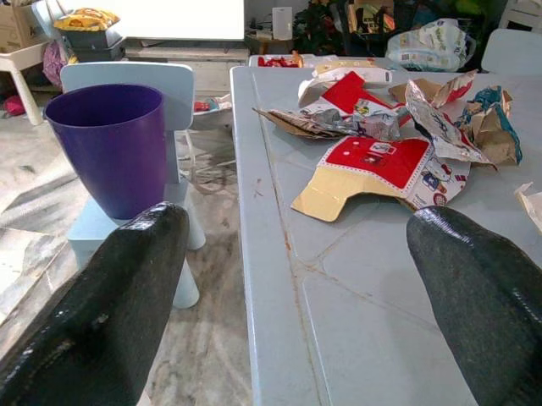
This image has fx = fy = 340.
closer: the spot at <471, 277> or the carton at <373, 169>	The spot at <471, 277>.
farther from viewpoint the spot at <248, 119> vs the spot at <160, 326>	The spot at <248, 119>.
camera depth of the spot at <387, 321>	0.190 m.
